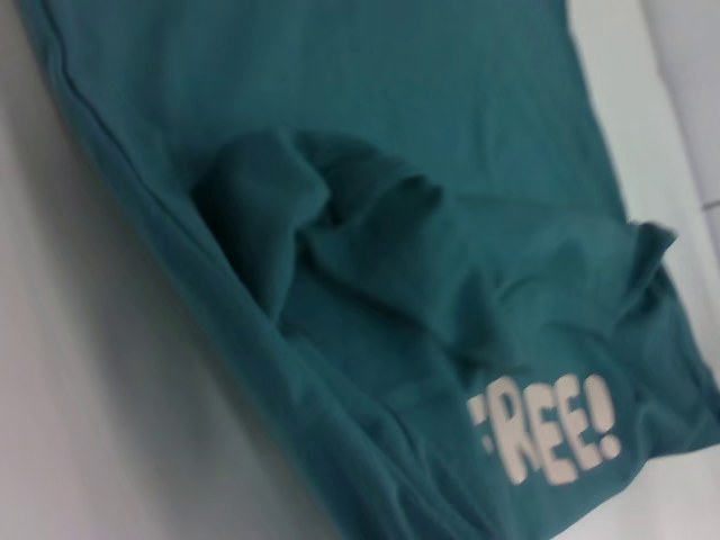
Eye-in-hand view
The spot at (622, 79) sits 73.3 centimeters from the camera.
Judging by eye, the spot at (698, 142) is 87.0 centimeters from the camera.
Out of the spot at (51, 264) and the spot at (493, 65), the one further from the camera is the spot at (493, 65).
The depth of the spot at (465, 79) is 42.6 centimeters.
The nearer to the camera, of the spot at (270, 108) and the spot at (354, 84), is the spot at (270, 108).
The spot at (354, 84) and the spot at (493, 65) sit about 17.0 centimeters from each other.
